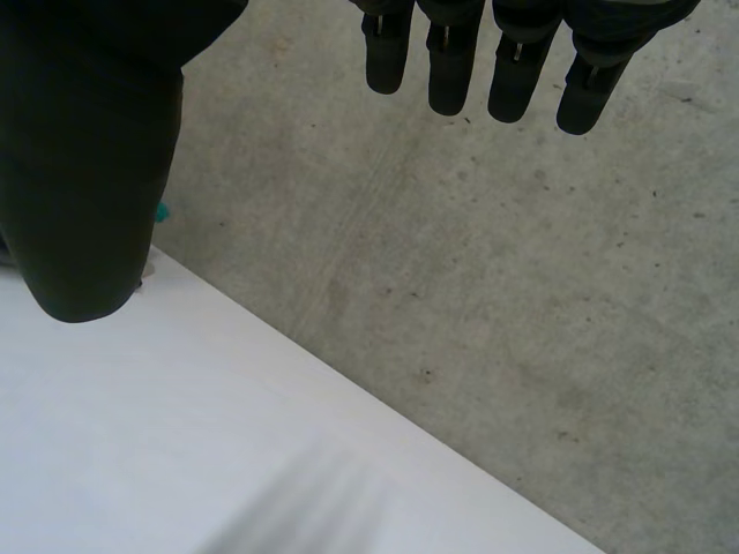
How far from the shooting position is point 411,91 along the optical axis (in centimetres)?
67.3

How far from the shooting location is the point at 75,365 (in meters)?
0.412

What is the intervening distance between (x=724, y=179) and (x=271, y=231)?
24.86 inches

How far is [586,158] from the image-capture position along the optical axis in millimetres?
607

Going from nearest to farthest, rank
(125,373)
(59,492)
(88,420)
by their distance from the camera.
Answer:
(59,492) < (88,420) < (125,373)

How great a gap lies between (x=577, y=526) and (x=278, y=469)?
17.96 inches

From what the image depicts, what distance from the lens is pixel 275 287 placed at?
74.9cm

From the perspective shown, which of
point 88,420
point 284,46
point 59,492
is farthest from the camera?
point 284,46

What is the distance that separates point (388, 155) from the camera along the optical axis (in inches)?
27.03

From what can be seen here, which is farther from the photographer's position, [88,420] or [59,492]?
[88,420]

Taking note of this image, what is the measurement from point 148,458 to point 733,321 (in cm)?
67.0

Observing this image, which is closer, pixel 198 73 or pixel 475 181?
pixel 475 181

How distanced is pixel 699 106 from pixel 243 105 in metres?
0.656

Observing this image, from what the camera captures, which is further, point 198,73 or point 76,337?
point 198,73

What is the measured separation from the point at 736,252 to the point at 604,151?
0.201 metres

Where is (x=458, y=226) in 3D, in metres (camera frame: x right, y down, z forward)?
(0.135, -0.067, 0.659)

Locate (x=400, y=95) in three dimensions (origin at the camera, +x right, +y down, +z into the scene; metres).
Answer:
(0.052, -0.266, 0.678)

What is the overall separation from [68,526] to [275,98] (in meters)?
0.639

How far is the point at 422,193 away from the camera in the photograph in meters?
0.674

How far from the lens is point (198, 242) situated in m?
0.791

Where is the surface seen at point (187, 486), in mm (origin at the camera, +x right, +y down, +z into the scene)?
(-138, 166, 351)

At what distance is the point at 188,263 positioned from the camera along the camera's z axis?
0.797 meters

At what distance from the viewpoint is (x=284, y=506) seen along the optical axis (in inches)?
15.12
